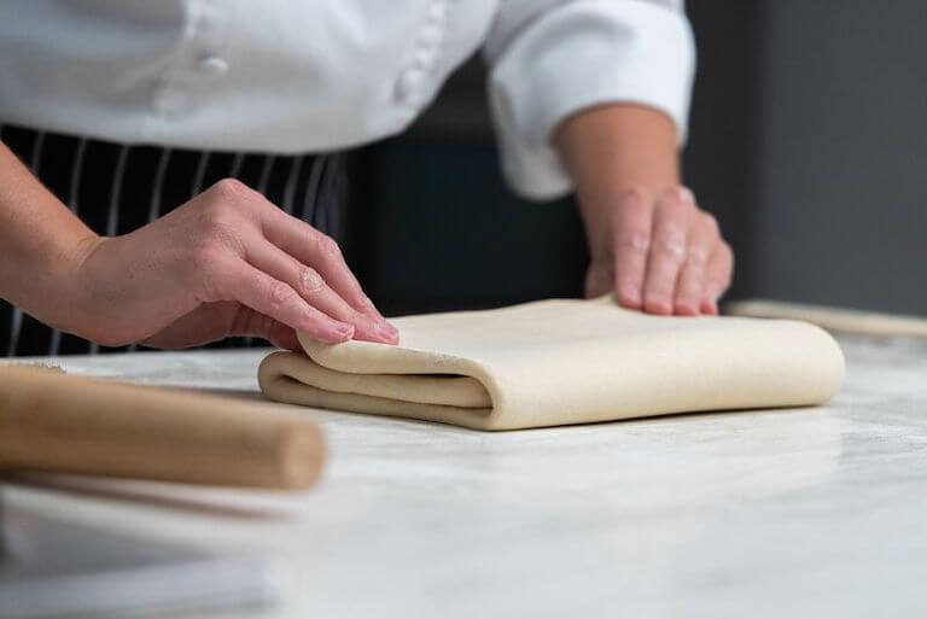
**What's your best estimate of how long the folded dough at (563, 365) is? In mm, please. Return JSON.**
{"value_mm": 320}

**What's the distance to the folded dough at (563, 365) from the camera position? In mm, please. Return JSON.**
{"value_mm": 1081}

